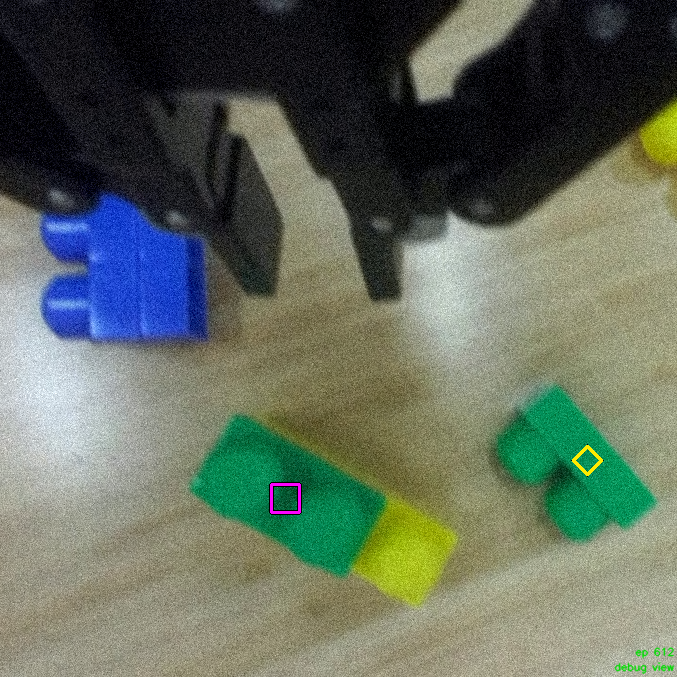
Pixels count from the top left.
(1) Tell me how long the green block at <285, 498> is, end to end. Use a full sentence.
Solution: At full length, the green block at <285, 498> measures close to 5.9 centimetres.
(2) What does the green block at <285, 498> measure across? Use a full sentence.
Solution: The breadth of the green block at <285, 498> is about 3.2 centimetres.
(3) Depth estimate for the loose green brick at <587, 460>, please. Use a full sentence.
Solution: From the lens, the loose green brick at <587, 460> is about 28.2 centimetres away.
